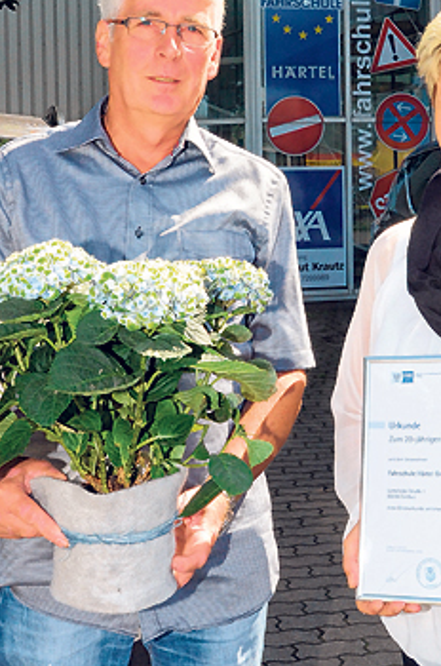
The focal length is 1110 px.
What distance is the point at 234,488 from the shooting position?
155cm

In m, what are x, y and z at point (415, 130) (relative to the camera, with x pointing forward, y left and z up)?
(13.11, -2.33, 2.42)

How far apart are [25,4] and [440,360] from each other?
19.8 metres

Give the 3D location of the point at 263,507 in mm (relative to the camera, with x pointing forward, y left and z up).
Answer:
(1997, -76, -302)

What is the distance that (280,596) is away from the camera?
14.2ft

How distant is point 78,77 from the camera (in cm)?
2059

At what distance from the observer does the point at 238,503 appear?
1922 mm

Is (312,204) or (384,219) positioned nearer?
(384,219)

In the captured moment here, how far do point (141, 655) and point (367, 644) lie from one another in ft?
5.57

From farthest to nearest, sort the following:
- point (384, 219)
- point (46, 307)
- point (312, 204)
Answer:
point (312, 204) → point (384, 219) → point (46, 307)

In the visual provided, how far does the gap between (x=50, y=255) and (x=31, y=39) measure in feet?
64.7

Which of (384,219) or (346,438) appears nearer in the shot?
(346,438)

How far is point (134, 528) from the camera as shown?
5.12 ft

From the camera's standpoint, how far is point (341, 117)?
12912mm

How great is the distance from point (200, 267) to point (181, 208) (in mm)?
321

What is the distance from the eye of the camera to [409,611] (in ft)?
5.51

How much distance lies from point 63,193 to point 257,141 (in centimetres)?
1109

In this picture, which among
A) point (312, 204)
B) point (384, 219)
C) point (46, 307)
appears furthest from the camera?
point (312, 204)

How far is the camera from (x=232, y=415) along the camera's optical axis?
5.29ft

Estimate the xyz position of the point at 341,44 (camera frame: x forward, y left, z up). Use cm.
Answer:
(1279, -141, 338)

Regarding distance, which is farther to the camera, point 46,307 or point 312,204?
point 312,204

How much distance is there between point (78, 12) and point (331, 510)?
660 inches

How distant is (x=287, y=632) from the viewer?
3984 millimetres
